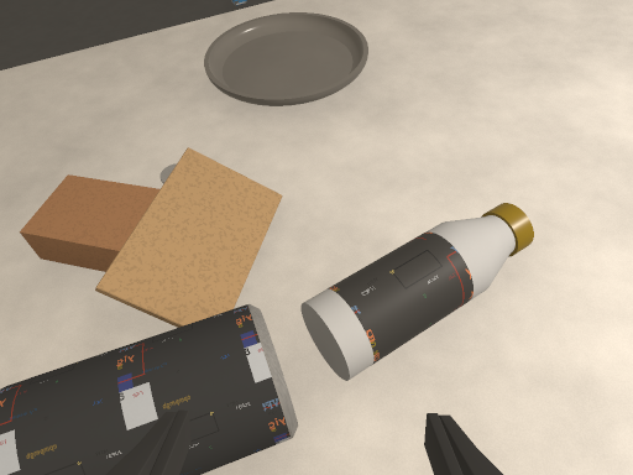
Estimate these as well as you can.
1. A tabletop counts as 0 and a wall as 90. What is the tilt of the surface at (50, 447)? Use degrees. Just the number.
26
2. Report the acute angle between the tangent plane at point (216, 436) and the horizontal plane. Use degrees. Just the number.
60
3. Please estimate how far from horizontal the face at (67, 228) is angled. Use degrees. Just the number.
0
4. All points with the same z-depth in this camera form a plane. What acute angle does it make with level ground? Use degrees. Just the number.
40
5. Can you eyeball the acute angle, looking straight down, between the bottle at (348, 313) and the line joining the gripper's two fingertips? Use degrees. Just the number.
33
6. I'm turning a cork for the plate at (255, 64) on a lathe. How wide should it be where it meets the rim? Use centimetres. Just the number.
14
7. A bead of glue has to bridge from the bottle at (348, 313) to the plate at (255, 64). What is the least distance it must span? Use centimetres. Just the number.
18
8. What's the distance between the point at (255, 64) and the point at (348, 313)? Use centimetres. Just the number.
31
